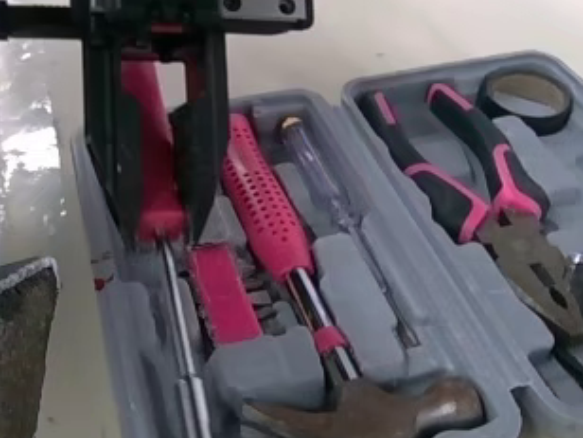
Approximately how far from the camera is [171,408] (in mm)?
235

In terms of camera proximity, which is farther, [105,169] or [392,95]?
[392,95]

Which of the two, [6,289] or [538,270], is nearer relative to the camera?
[6,289]

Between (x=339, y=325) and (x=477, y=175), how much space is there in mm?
101

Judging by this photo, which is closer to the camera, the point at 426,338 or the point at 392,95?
the point at 426,338

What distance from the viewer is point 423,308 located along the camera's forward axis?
264mm

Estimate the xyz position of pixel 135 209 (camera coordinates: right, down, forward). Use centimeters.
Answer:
(-5.3, -0.3, 24.9)

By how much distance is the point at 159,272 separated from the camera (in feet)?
0.886

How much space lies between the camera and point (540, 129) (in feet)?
1.131

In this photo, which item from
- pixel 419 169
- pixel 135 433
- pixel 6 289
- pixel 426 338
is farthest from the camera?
pixel 419 169

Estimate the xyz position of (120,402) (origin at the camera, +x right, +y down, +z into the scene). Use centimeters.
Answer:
(-5.5, 5.8, 23.0)

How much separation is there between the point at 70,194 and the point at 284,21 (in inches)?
5.29

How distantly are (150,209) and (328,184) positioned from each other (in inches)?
3.26

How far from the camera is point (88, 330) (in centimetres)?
26.6

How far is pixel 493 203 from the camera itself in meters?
0.302

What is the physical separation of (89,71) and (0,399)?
183mm

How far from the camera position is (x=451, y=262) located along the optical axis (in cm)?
27.5

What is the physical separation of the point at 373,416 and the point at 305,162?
129mm

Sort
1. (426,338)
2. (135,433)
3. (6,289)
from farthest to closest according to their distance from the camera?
1. (426,338)
2. (135,433)
3. (6,289)

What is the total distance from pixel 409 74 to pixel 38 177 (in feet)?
0.596

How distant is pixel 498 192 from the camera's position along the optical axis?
0.994 feet

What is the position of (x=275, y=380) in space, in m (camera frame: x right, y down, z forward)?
(-0.006, 0.052, 0.240)

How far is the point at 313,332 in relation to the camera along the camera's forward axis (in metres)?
0.254
